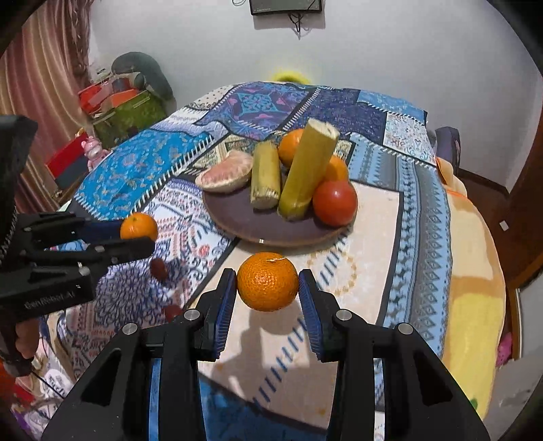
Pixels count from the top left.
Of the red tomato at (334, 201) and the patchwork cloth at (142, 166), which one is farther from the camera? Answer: The patchwork cloth is further away.
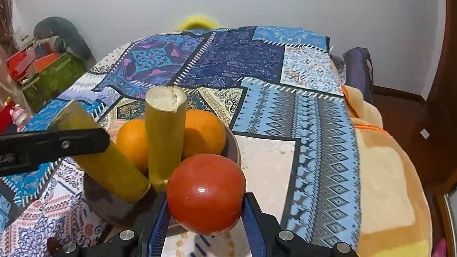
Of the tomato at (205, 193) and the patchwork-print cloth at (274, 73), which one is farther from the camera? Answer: The patchwork-print cloth is further away.
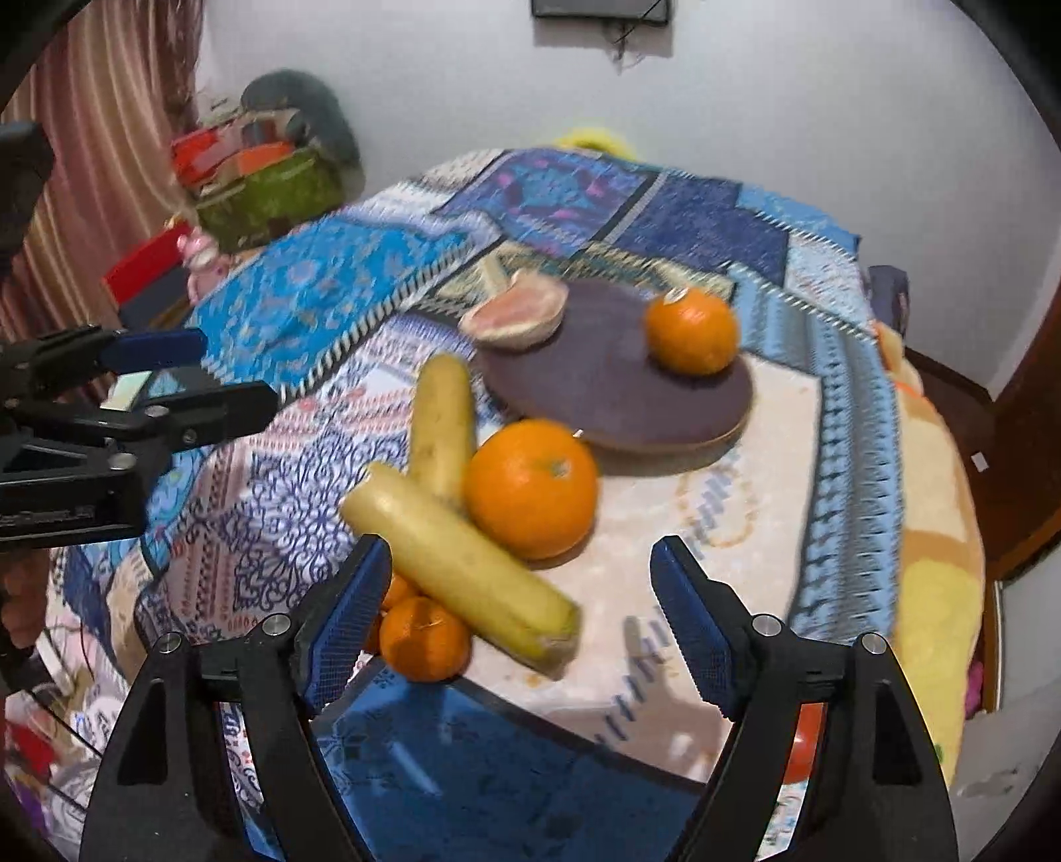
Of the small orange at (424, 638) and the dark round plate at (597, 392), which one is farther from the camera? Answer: The dark round plate is further away.
